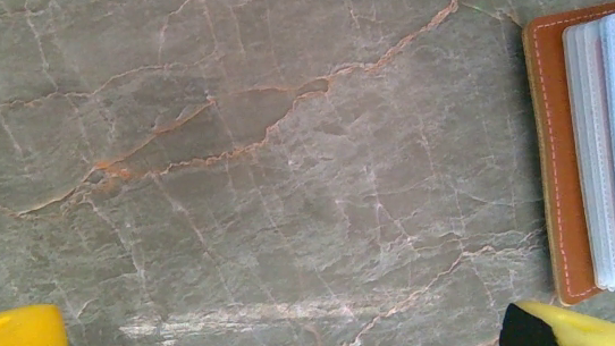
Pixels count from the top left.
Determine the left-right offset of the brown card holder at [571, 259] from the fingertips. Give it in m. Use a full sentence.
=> Relative to the jaws, the side-to-side position of the brown card holder at [571, 259] is 0.105 m to the right.
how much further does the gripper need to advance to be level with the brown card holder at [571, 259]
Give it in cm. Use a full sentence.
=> Looking down the gripper's axis, the fingertips are behind the brown card holder at [571, 259] by 6.0 cm.
